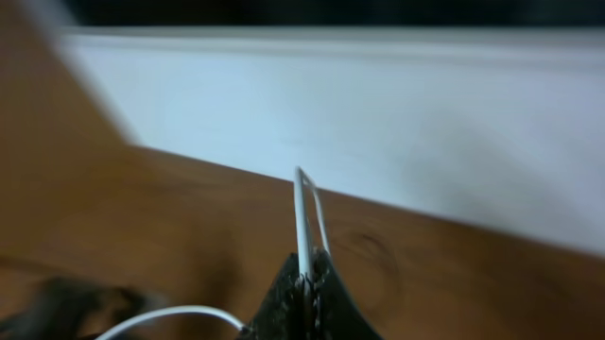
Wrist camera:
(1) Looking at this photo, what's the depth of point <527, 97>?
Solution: 416 mm.
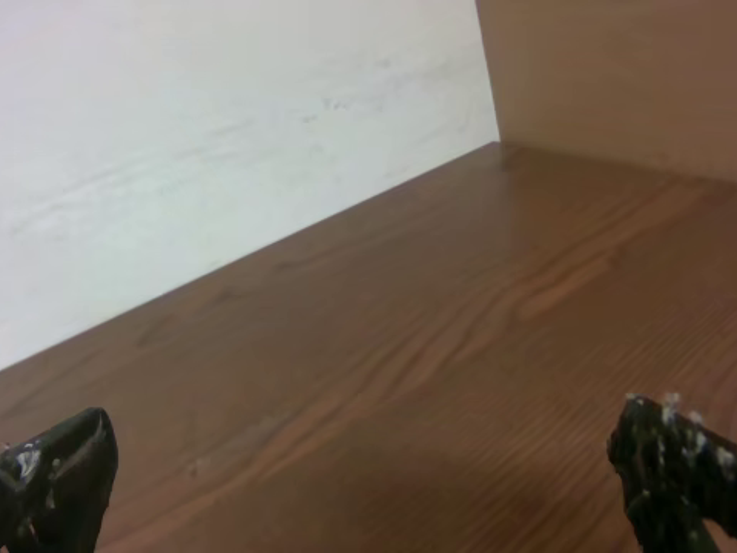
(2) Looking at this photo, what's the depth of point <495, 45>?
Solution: 672 mm.
